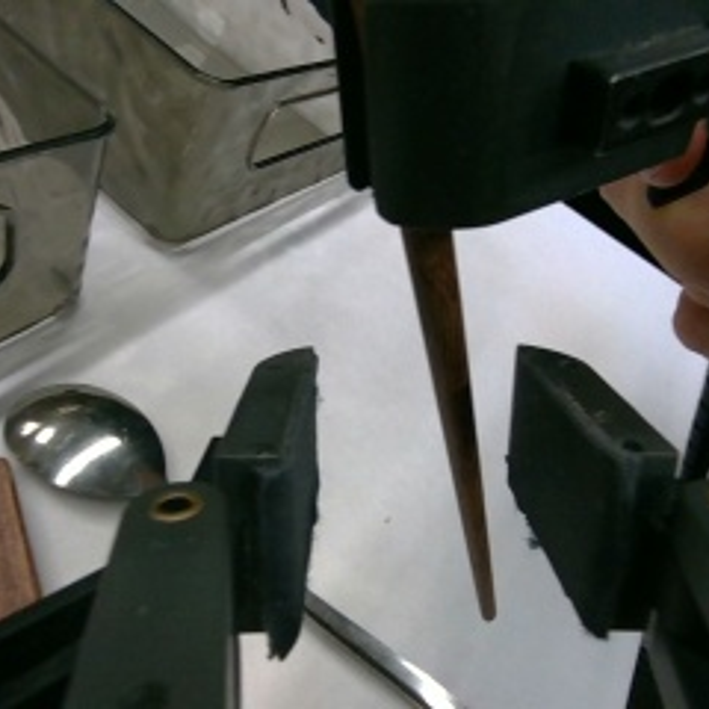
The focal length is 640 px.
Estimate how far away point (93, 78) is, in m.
0.238
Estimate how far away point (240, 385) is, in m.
0.238
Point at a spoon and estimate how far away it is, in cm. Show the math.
Pixel: (84, 441)
Opposite edges: (6, 419), (162, 464)
Size in the image = √((162 − 6)² + (464 − 419)²) = 162 px
Physical size ≈ 4.8 cm
Distance from the camera = focal length × physical size / size in the image = 640 × 4.8 / 162 = 19.0 cm
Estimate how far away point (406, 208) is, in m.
0.067
